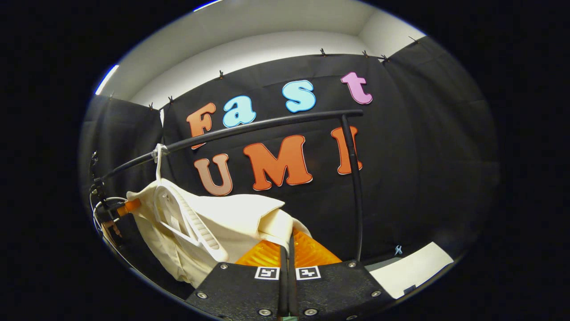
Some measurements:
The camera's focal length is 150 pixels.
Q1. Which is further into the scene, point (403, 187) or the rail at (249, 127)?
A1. point (403, 187)

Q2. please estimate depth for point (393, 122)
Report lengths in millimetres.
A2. 758 millimetres

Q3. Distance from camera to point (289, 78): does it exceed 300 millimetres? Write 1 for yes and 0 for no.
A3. 1

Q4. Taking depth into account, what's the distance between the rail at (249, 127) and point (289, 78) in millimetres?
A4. 798 millimetres

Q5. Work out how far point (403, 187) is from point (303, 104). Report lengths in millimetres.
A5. 991 millimetres

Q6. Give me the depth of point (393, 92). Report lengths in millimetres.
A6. 728 millimetres

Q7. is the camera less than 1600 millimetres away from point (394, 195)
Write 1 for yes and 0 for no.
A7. 1

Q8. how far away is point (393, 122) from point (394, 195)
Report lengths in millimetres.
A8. 605 millimetres

